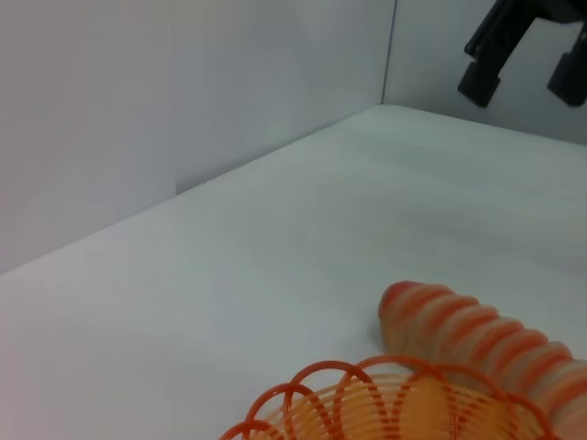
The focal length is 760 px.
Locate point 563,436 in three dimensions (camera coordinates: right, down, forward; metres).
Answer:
(0.125, 0.101, 0.350)

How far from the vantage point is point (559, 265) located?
539mm

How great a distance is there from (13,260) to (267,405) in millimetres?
205

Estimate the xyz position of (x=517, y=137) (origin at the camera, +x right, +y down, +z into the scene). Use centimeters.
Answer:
(23.6, -8.7, 80.7)

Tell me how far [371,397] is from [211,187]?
12.88 inches

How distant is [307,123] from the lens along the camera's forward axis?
75.7cm

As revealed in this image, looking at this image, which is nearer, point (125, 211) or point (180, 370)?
point (180, 370)

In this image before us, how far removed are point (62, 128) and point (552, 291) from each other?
0.33m

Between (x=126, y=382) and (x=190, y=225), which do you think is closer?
(x=126, y=382)

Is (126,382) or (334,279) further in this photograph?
(334,279)

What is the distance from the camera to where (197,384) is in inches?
15.51

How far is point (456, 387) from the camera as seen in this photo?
13.55 inches

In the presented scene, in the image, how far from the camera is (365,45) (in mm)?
816

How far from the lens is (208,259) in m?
0.52

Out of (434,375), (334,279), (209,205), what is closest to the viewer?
(434,375)

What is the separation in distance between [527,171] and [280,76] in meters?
0.25

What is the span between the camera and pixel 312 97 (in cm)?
74.9

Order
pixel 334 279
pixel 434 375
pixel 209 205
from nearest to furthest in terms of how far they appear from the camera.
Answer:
1. pixel 434 375
2. pixel 334 279
3. pixel 209 205

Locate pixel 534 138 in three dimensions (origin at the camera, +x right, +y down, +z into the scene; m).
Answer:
(0.254, -0.085, 0.805)

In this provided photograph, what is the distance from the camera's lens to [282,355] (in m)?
0.42

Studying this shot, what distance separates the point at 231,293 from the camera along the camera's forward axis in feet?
1.58

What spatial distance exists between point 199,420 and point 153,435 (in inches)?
0.89

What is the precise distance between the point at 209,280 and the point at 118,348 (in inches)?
3.50
